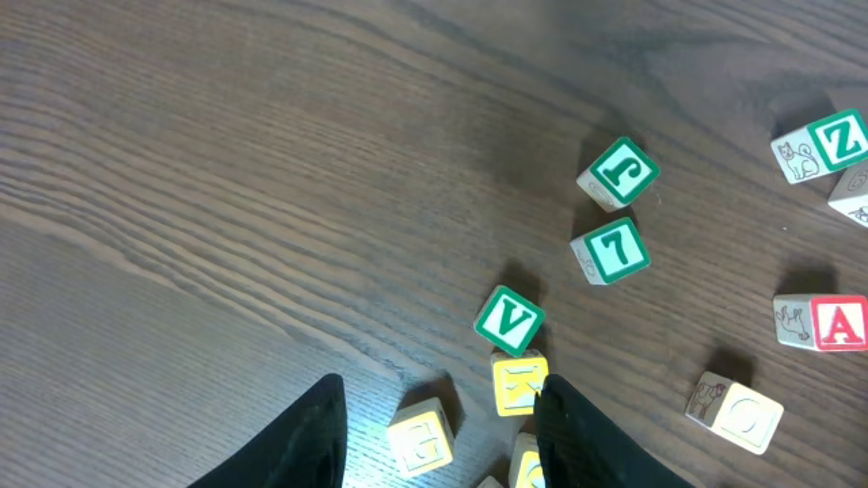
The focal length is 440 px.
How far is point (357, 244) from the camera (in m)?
0.287
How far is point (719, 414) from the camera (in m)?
0.237
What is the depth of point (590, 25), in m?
0.290
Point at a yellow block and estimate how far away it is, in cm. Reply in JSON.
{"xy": [520, 384], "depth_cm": 24.4}
